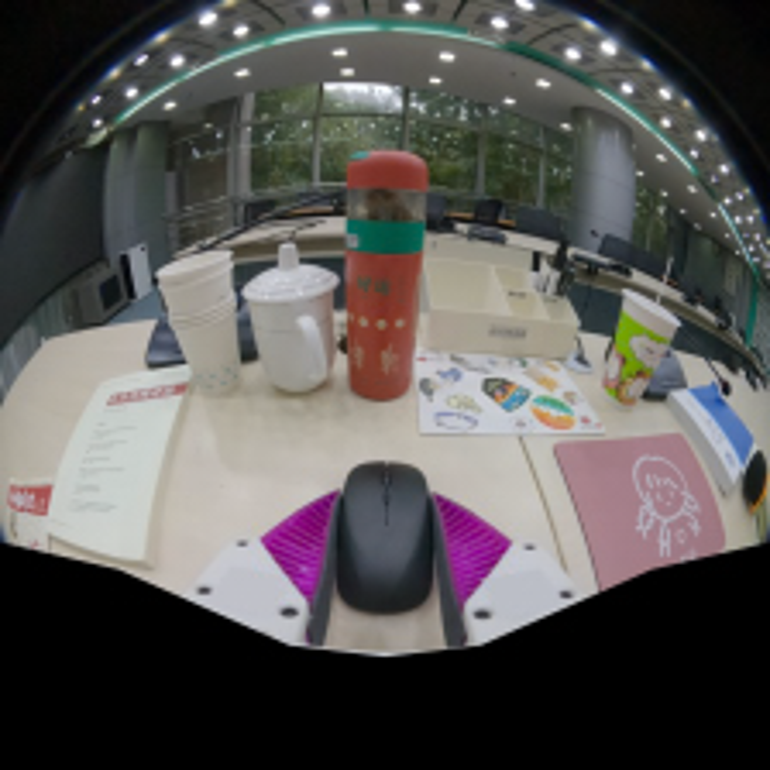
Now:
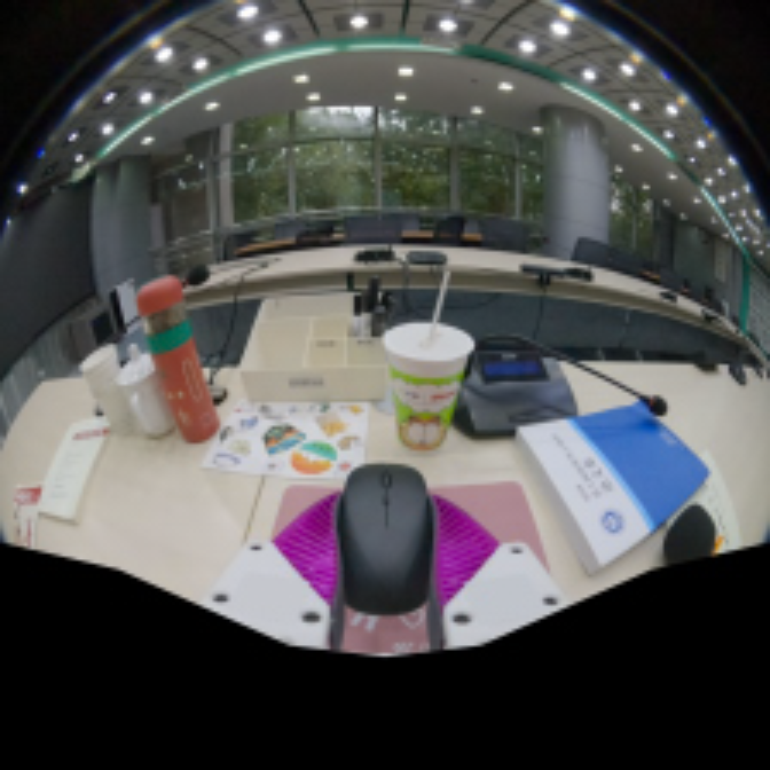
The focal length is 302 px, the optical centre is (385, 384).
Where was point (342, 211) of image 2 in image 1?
hidden
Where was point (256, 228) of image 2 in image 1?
[274, 197]
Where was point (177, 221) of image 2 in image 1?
[189, 189]
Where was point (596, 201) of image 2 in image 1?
[622, 201]
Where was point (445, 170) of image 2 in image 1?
[467, 154]
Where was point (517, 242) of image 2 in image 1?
[554, 232]
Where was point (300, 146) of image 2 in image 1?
[326, 119]
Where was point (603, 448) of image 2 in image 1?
[710, 412]
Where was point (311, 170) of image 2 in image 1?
[337, 143]
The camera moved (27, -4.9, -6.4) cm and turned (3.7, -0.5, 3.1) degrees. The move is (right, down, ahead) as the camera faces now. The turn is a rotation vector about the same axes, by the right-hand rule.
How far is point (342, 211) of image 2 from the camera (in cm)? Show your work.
Match in image 1: hidden, so can't triangulate
Depth: about 413.7 cm
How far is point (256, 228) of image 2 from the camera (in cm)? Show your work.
Match in image 1: (274, 197)
Lens distortion: too large to triangulate
Depth: about 403.0 cm
